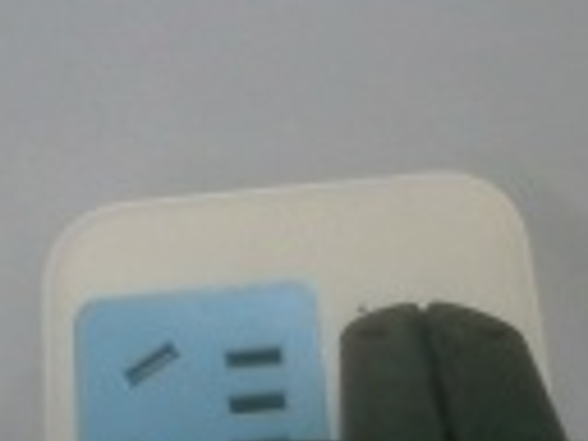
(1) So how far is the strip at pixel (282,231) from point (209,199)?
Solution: Around 1.2 cm.
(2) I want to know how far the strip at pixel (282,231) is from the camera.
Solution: Roughly 14.7 cm.
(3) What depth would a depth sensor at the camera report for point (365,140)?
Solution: I'd say 18.3 cm.
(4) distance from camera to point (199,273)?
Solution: Roughly 14.5 cm.
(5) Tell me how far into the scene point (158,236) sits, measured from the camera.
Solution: Depth: 14.8 cm.
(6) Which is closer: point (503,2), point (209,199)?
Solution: That would be point (209,199).
